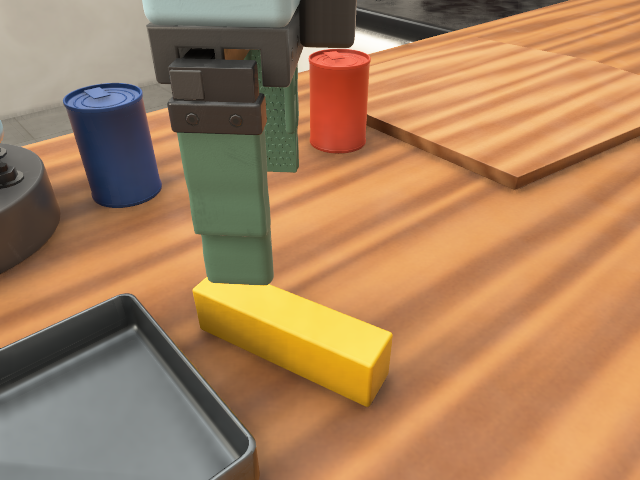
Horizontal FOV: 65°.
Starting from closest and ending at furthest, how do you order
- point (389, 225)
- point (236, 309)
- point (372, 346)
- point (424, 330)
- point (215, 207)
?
point (215, 207) < point (372, 346) < point (236, 309) < point (424, 330) < point (389, 225)

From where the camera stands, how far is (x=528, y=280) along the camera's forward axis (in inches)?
14.30

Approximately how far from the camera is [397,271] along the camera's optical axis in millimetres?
371

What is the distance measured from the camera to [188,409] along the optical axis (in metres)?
0.272

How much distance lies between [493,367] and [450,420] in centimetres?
4.9

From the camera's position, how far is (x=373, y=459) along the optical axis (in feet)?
0.827

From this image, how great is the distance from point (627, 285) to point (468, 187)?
0.160 m

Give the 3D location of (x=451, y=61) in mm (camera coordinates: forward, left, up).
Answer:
(742, -193, 262)

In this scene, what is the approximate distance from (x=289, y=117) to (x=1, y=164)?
0.245 meters

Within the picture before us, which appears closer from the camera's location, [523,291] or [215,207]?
[215,207]

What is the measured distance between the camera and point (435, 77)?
68.4 cm

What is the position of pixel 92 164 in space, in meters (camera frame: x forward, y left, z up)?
(0.420, 0.189, 0.063)

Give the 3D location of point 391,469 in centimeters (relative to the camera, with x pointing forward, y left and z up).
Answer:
(24.8, -3.5, -11.3)

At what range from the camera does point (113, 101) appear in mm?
413

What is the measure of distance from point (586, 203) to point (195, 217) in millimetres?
381

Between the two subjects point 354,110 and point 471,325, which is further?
point 354,110

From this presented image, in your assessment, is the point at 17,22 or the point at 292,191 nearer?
the point at 292,191

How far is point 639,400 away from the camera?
28.0 cm

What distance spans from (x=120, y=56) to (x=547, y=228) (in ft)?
11.121

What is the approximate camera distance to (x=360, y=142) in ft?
1.749

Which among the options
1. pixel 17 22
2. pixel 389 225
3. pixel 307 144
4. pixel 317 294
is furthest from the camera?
pixel 17 22

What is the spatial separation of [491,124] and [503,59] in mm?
255

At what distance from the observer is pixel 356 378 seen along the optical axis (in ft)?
0.874
